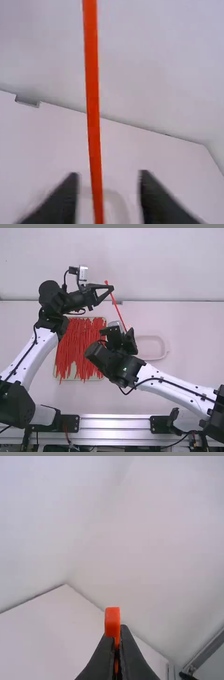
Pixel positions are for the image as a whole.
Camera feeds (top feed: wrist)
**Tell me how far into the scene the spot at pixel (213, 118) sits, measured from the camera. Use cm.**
Its depth is about 78.1 cm.

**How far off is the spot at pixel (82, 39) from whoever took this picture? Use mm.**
462 mm from the camera.

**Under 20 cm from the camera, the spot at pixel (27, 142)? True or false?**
false

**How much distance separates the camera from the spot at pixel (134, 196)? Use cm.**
Around 47.5 cm.

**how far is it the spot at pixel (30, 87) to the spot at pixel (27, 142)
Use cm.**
Best guess: 17.8 cm.

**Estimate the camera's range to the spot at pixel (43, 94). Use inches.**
21.8 in.

